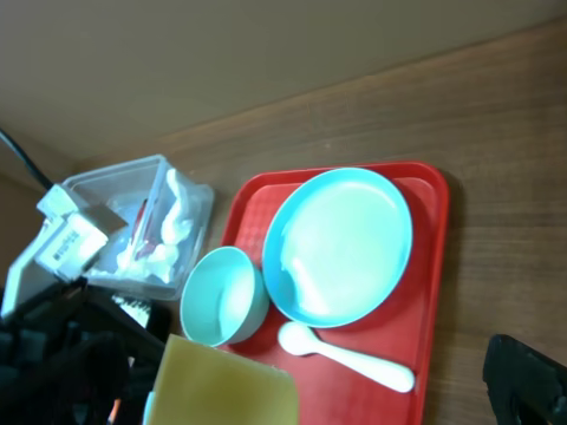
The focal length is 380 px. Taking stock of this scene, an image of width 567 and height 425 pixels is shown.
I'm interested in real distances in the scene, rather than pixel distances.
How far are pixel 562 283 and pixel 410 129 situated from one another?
9.02 inches

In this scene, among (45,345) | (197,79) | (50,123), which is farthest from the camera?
(50,123)

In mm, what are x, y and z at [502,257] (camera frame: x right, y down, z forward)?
(196, 41, 331)

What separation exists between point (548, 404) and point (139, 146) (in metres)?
0.877

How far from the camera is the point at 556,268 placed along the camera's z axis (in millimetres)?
303

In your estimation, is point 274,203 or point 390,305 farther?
point 274,203

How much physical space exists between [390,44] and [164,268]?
431mm

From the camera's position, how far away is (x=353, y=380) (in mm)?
364

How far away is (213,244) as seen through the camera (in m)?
0.569

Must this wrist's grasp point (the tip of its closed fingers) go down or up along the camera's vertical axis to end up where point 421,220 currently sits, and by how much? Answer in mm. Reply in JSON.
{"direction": "up", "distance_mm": 27}

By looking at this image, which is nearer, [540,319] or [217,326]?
[540,319]

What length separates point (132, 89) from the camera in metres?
0.672

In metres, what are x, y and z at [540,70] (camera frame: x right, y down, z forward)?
(0.267, -0.148, 0.380)

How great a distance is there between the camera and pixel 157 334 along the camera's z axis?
0.531 metres

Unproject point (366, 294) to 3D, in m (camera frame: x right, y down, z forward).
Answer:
(0.086, 0.084, 0.389)

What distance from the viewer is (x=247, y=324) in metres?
0.426

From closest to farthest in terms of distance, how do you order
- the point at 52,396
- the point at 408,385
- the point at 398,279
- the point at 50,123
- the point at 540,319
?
the point at 52,396
the point at 540,319
the point at 408,385
the point at 398,279
the point at 50,123

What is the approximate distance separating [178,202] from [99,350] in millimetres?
500

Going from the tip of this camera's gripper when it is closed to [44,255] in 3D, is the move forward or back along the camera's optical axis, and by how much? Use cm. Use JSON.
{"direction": "forward", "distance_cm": 13.0}

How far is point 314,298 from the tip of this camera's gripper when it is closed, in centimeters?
33.8

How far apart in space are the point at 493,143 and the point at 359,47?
21.0cm

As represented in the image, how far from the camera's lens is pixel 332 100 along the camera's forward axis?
0.544m

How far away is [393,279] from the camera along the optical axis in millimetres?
366

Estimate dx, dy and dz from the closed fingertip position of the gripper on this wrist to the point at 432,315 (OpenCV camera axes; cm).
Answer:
(12.8, 5.7, 23.7)

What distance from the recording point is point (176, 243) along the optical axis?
1.893ft

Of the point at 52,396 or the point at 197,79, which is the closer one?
the point at 52,396
